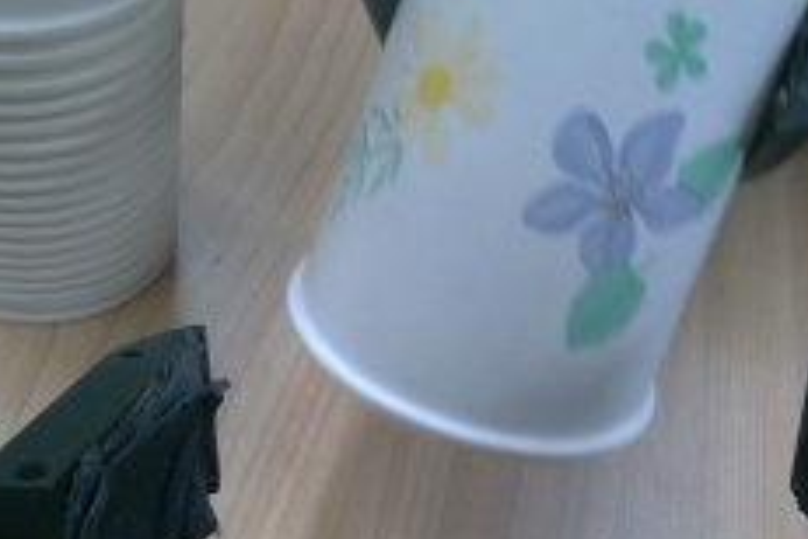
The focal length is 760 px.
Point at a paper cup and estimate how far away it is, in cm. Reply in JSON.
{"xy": [494, 278], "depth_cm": 11.0}
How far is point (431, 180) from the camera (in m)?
0.11
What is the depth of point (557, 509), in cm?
22.1
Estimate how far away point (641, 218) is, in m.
0.11
